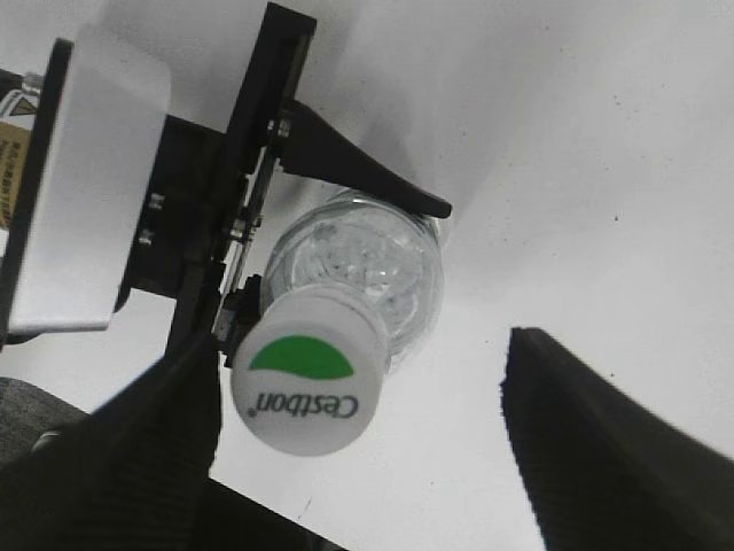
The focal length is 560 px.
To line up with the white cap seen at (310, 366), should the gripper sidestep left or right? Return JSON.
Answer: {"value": "left"}
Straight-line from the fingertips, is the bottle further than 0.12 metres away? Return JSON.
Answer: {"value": false}
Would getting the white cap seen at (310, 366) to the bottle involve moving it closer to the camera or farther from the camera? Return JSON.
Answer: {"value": "farther"}
